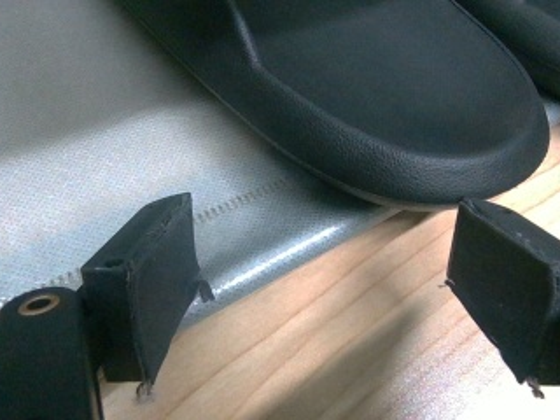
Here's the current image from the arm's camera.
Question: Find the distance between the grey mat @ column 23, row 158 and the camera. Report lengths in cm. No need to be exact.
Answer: 12cm.

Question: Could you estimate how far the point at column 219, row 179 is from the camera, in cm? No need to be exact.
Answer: 12cm.

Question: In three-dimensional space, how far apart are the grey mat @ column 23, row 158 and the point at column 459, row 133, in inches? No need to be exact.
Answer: 5in.

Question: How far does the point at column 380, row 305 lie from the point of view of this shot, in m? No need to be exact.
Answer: 0.11m.

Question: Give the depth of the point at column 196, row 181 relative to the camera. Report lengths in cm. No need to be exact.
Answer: 12cm.

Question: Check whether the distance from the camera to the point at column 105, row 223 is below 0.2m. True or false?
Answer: True.

